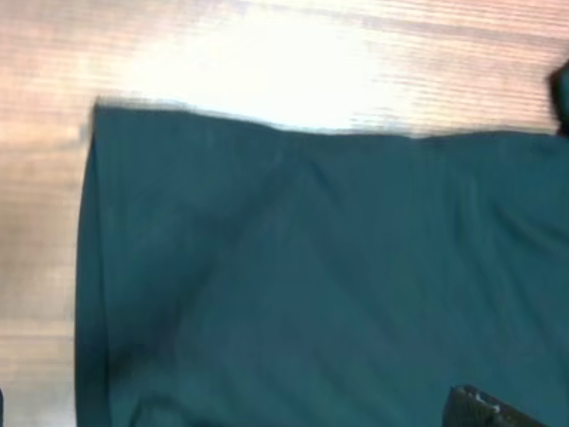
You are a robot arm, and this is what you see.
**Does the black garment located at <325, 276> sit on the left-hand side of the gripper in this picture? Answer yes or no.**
No

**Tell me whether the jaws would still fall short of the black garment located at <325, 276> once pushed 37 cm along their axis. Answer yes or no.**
No

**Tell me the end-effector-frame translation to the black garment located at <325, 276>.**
Right by 6.8 cm / down by 8.8 cm / forward by 19.7 cm

